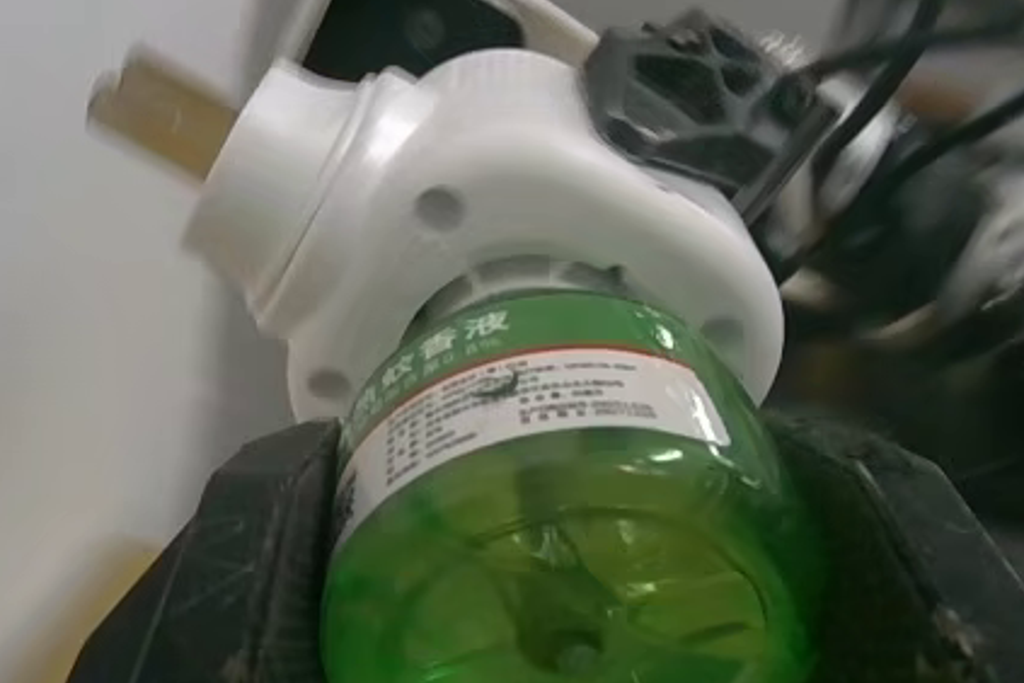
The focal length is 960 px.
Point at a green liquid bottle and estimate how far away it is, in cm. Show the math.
Position in the image: (565, 587)
Endpoints: (340, 516), (821, 572)
Size in the image = √((821 - 340)² + (572 - 516)²) = 484 px
Physical size ≈ 3.9 cm
Distance = focal length · physical size / size in the image = 960 · 3.9 / 484 = 7.7 cm
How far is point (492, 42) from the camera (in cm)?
18.8
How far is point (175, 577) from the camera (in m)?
0.069
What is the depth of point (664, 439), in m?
0.072
